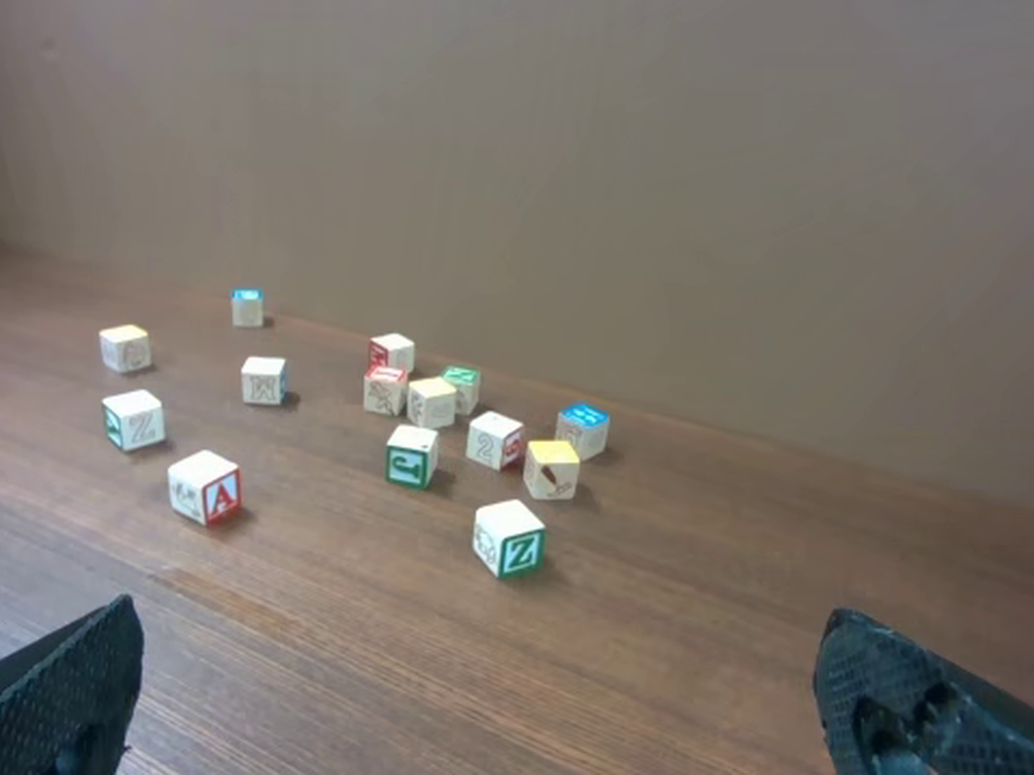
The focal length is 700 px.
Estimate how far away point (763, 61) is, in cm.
51.3
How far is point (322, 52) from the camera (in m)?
0.66
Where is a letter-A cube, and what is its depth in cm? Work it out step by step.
Position in the image: (201, 476)
Opposite edges: (204, 451), (204, 524)
Span in pixels = 524 − 451 = 73 px
True span ≈ 4.5 cm
Distance = focal length × true span ÷ span in pixels = 700 × 4.5 ÷ 73 = 43.2 cm
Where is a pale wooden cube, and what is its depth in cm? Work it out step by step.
Position in the image: (134, 418)
Opposite edges: (128, 392), (140, 447)
Span in pixels = √((140 − 128)² + (447 − 392)²) = 56 px
True span ≈ 4.0 cm
Distance = focal length × true span ÷ span in pixels = 700 × 4.0 ÷ 56 = 50.0 cm
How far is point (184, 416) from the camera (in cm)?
54.0
